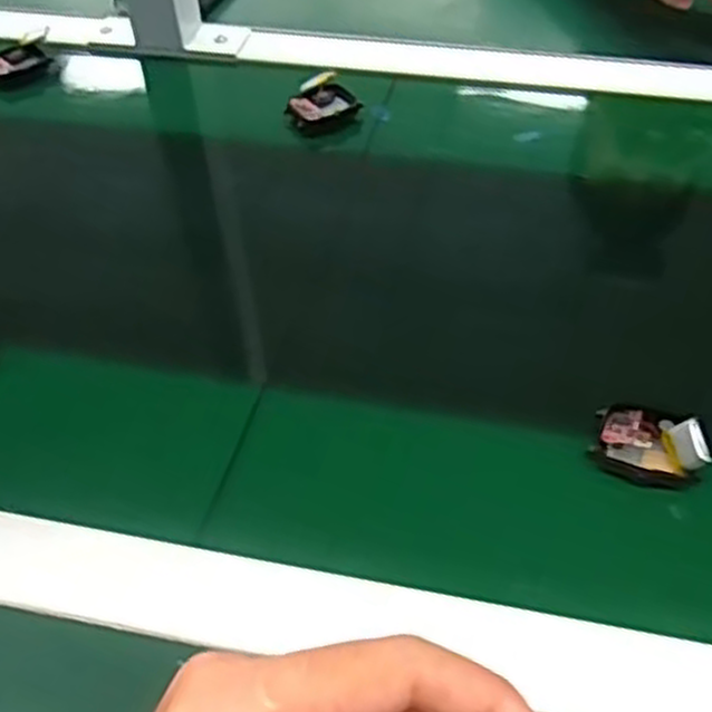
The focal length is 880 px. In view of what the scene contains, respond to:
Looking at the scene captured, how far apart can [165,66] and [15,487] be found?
34.8 cm

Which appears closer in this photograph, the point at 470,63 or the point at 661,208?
the point at 470,63

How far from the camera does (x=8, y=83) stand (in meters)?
0.655

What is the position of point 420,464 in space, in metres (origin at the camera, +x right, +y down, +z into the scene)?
(0.030, 0.050, 0.406)

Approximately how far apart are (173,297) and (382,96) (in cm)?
30.8

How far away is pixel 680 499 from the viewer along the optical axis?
1.291ft

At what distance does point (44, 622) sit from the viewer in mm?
358

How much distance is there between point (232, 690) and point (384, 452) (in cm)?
21.4

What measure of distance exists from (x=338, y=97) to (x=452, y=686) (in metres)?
0.481

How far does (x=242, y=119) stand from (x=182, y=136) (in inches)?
2.07

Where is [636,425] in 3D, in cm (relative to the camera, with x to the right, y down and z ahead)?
(12.6, 3.1, 39.2)

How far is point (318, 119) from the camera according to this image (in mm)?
596

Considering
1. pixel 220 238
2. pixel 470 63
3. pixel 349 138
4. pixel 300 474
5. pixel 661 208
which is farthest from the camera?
pixel 661 208

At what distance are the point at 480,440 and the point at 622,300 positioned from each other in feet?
2.715

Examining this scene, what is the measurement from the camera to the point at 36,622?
0.358m

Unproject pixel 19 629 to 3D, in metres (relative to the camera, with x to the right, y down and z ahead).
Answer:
(-0.136, 0.111, 0.357)

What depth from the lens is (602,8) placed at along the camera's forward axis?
71.2 cm

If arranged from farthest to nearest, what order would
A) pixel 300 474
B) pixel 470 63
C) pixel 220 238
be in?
pixel 220 238 → pixel 470 63 → pixel 300 474

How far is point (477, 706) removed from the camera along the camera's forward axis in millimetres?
212

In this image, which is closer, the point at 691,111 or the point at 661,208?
the point at 691,111

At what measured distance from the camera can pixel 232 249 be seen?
2.676 ft

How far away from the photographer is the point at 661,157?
2.269ft

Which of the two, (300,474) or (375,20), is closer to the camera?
(300,474)
